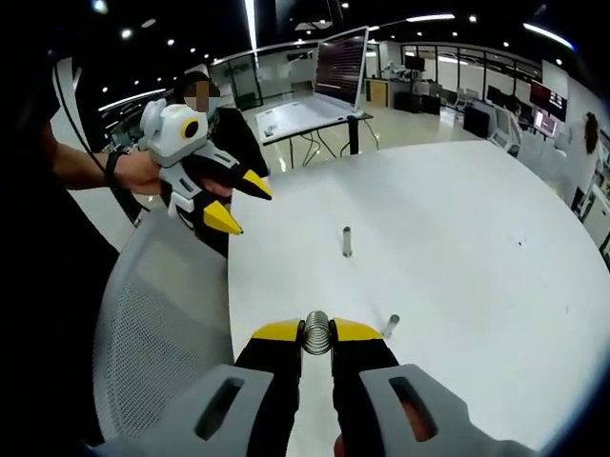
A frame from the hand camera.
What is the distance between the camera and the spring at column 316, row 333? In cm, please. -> 10.3 cm
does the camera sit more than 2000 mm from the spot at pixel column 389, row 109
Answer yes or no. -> Yes
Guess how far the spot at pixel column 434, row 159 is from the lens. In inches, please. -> 20.9 in
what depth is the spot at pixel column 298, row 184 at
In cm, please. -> 50.5 cm
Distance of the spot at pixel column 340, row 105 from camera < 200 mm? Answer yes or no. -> No
